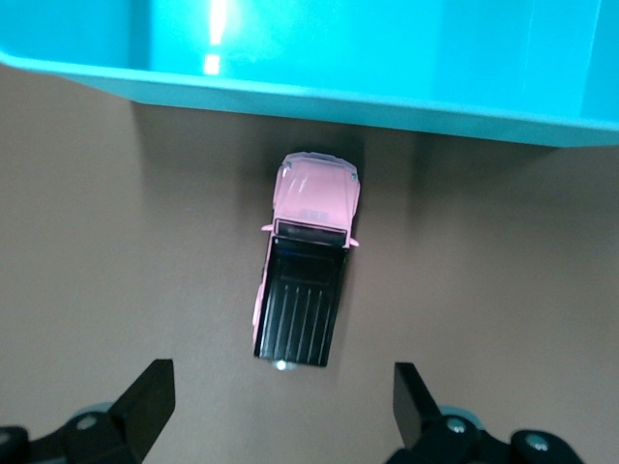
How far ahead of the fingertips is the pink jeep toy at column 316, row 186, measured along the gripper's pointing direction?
2.6 inches

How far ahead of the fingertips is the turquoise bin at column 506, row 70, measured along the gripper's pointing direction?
4.1 inches

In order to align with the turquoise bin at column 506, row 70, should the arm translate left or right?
right

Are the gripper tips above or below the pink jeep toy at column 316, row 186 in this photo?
below

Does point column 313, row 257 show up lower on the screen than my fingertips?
nope

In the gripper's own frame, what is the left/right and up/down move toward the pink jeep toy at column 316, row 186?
0.6 inches to the right; 3.2 inches up

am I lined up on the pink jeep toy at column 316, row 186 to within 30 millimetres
nope

